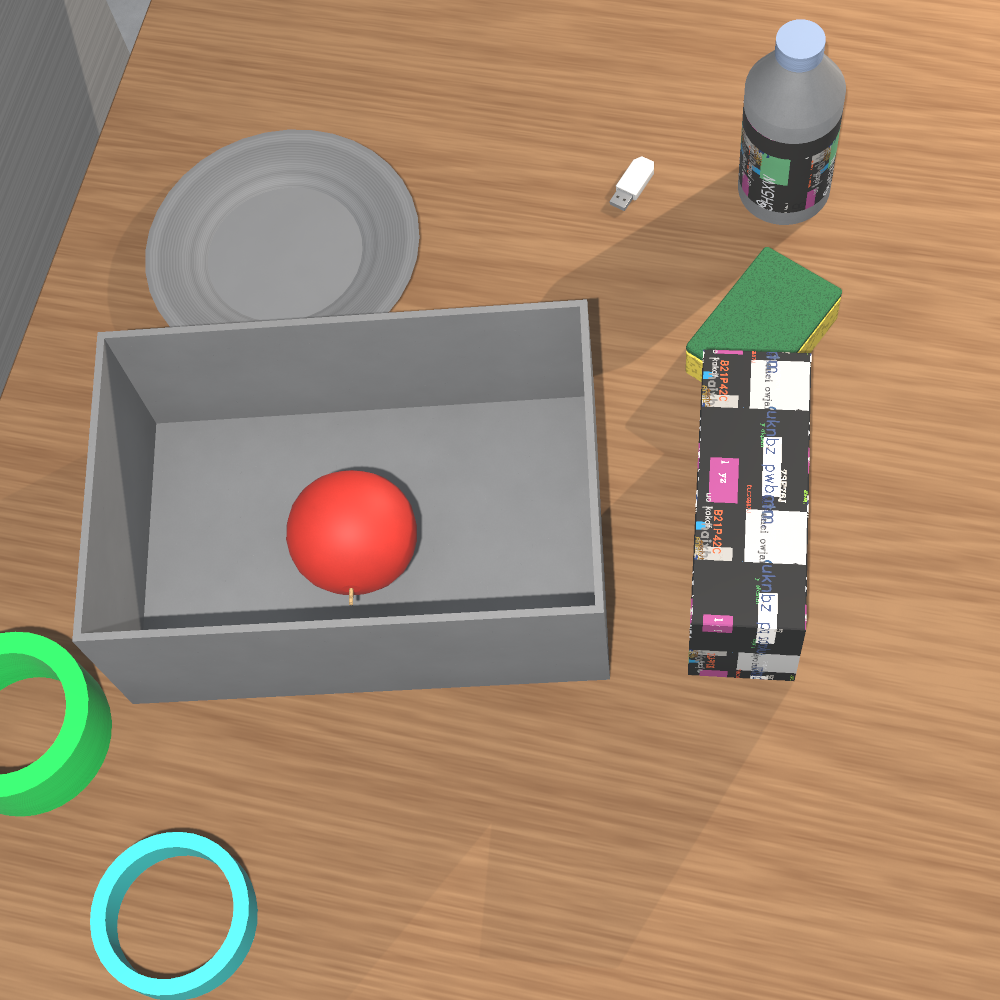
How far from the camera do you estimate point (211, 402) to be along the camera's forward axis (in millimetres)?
1117

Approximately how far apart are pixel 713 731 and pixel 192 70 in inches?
24.83

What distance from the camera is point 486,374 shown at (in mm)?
1092

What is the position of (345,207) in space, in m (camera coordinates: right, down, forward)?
(-0.109, -0.207, 1.199)

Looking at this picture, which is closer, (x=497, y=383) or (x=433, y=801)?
(x=433, y=801)

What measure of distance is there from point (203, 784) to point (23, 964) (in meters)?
0.147

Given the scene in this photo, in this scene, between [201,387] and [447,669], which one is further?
[201,387]

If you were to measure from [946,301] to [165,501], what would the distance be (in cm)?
53.6

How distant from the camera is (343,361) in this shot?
107.1 cm

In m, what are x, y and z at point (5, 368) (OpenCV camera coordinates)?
(-0.461, -0.123, 1.581)

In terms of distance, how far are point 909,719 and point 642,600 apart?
177 mm

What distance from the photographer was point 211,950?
1.000 m

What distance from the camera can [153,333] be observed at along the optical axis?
1.035 metres

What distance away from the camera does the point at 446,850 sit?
39.83 inches

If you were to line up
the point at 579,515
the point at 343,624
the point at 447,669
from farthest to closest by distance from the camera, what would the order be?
1. the point at 579,515
2. the point at 447,669
3. the point at 343,624

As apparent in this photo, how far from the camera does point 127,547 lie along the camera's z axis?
3.475ft

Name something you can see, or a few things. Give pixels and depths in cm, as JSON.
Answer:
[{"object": "plate", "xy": [282, 233], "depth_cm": 119.5}, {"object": "bottle", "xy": [790, 127], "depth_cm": 106.7}]

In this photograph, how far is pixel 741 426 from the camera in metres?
1.003
